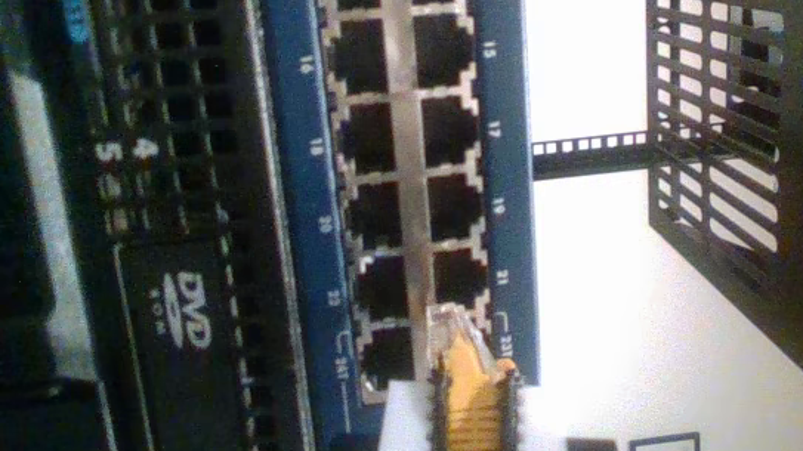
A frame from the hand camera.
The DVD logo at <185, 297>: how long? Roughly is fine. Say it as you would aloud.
twelve millimetres
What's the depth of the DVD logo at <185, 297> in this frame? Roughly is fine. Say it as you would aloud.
one hundred forty-eight millimetres
